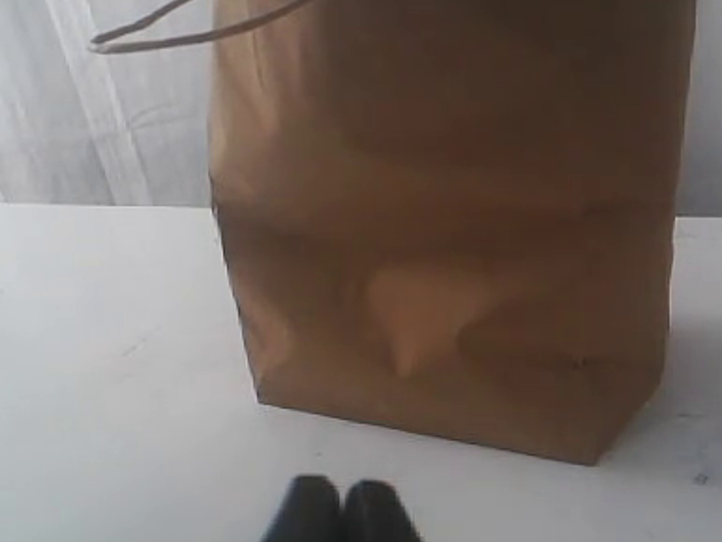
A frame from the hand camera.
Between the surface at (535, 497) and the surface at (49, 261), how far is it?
Somewhere around 23.9 in.
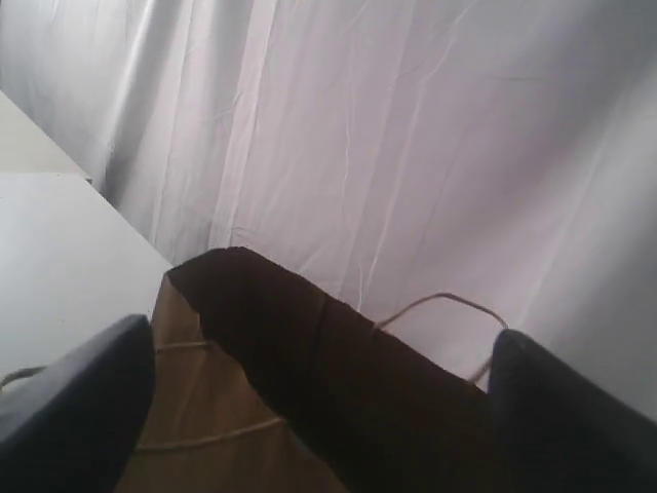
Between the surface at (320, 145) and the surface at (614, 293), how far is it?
Somewhere around 17.0 in.
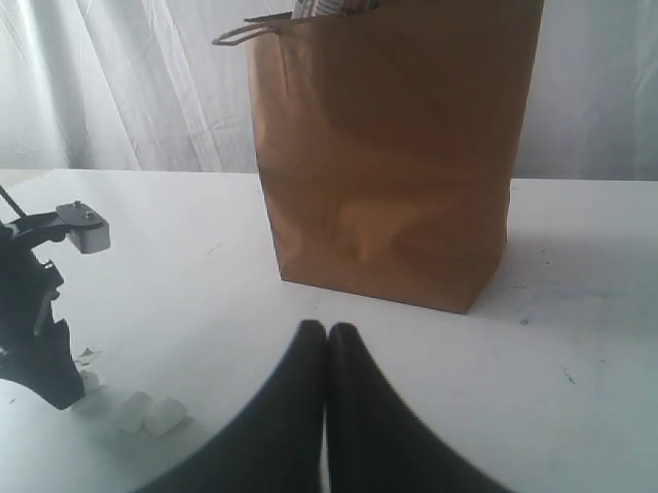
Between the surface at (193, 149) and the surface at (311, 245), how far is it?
Somewhere around 29.4 in.
